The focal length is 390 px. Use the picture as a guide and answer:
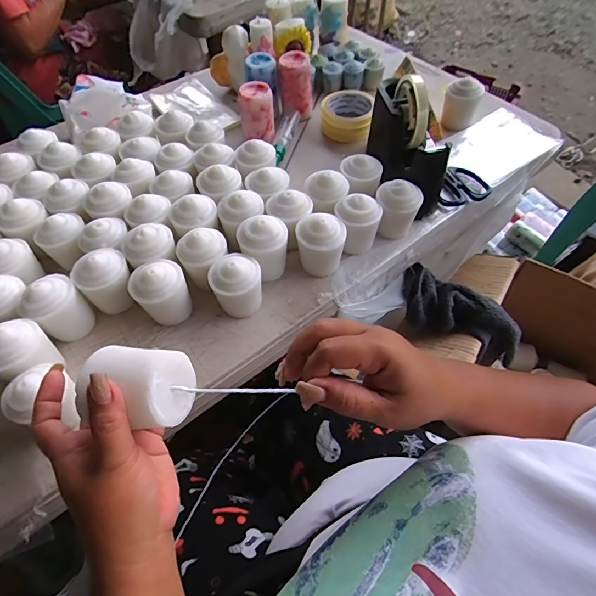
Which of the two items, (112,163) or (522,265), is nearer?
(112,163)

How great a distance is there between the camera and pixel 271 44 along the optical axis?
68.6 cm

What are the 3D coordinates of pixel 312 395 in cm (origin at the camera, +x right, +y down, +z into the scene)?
(1.0, 6.4, 25.6)

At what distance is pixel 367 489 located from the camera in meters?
0.36

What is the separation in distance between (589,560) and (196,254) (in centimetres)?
39.5

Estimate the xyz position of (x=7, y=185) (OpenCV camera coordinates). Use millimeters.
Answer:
(-392, -152, 527)

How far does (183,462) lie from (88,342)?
0.855 ft

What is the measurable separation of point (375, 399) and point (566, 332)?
2.004ft

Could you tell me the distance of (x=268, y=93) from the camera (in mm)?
579

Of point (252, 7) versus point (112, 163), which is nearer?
point (112, 163)

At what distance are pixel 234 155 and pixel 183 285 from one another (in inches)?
8.60

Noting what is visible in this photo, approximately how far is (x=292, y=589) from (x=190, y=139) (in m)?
0.55

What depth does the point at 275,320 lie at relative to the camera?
1.495 feet

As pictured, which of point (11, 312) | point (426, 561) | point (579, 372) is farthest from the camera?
point (579, 372)

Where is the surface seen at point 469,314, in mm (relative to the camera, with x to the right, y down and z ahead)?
(247, 24, 561)

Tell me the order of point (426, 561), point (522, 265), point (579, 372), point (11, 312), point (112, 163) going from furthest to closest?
point (579, 372) > point (522, 265) > point (112, 163) > point (11, 312) > point (426, 561)

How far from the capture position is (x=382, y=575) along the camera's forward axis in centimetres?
22.4

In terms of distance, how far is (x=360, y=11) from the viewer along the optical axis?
2.22m

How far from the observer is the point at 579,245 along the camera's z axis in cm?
97.6

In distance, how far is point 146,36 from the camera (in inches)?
42.17

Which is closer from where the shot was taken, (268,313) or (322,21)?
(268,313)

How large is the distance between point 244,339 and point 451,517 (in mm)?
273

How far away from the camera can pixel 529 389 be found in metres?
0.34
